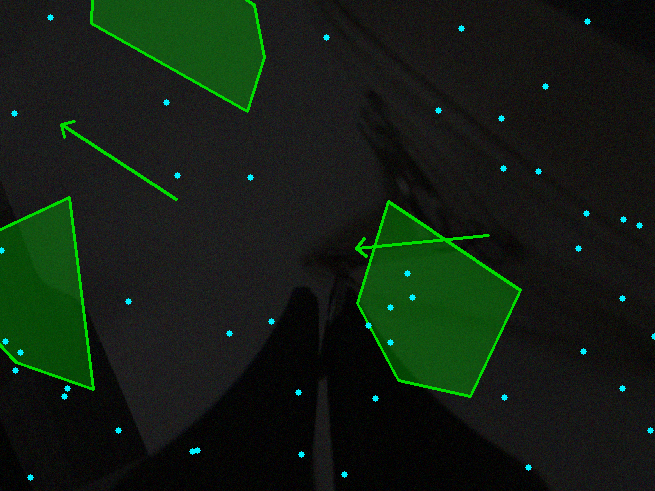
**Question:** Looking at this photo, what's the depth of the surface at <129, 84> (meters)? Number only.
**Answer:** 0.281

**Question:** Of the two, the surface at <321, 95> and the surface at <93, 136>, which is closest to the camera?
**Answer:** surface at <321, 95>

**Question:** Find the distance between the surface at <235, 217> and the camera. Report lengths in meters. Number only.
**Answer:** 0.223

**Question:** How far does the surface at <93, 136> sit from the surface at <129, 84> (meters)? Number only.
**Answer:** 0.035

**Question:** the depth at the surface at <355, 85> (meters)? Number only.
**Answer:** 0.216

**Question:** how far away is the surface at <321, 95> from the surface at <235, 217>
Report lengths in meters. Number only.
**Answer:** 0.066

